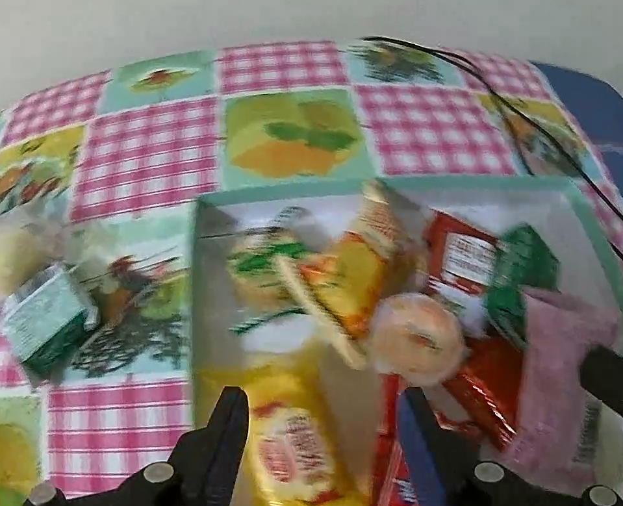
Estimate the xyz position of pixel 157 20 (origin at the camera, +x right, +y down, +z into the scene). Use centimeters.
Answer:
(-16.2, -25.0, 34.9)

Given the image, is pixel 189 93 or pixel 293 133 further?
pixel 189 93

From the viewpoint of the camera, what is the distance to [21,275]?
211 millimetres

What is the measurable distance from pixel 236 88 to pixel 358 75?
11.5 cm

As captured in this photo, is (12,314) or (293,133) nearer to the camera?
(12,314)

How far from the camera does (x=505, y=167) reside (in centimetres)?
30.5

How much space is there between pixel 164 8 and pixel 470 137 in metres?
0.329

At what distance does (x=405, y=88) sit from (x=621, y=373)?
1.036 feet

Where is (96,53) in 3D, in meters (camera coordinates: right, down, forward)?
(-0.236, -0.227, 0.356)

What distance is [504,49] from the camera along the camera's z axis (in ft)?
1.400

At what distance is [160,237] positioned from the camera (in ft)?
0.855

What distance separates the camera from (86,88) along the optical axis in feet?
1.139

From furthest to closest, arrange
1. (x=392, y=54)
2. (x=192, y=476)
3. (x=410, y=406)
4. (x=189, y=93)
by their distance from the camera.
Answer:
1. (x=392, y=54)
2. (x=189, y=93)
3. (x=410, y=406)
4. (x=192, y=476)

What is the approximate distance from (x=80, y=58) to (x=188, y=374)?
15.11 inches

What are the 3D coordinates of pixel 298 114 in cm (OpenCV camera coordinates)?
(-1.1, -11.6, 32.0)

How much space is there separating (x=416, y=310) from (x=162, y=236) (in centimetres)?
17.3

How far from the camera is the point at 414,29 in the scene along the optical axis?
40.2cm

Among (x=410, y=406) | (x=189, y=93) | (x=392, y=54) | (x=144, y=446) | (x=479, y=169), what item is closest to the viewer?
(x=410, y=406)

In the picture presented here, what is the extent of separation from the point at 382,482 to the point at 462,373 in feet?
0.281

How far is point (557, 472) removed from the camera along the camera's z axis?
14.3 centimetres

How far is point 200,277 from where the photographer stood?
22.9cm

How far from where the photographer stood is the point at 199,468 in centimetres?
7.5

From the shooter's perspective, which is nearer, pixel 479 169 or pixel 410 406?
pixel 410 406
